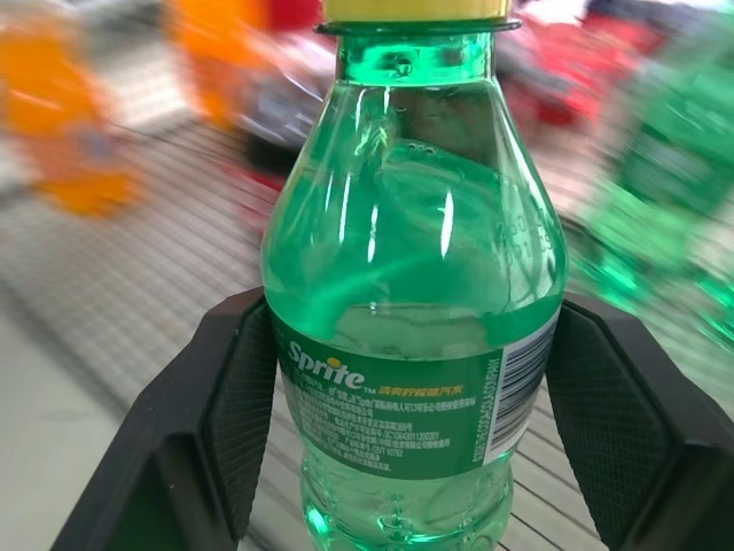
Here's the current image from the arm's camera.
What's the length of the vector from point (329, 127) to point (471, 45), in cm? Use a full sentence. Taking depth into account, point (329, 127) and point (471, 45) are 2.6 cm apart.
What is the depth value of point (329, 127), in cm? Use a full sentence. Looking through the camera, point (329, 127) is about 7.9 cm away.
Please compute the straight-line distance between point (397, 33) and point (653, 258). Measure in cm. Use a full sentence. The distance of point (397, 33) from point (653, 258) is about 22.8 cm.
What's the distance from my viewpoint to point (155, 287), in cm? Use a full sentence. The distance between the camera and point (155, 287) comes out to 27.4 cm.
Need depth of point (653, 258) from the camera. Measure in cm. Use a full sentence. Relative to the camera, point (653, 258) sits at a depth of 23.7 cm.
I want to know how far point (397, 33) is from the camera. Measure in cm. Use a full sentence. Point (397, 33) is at a depth of 6.6 cm.
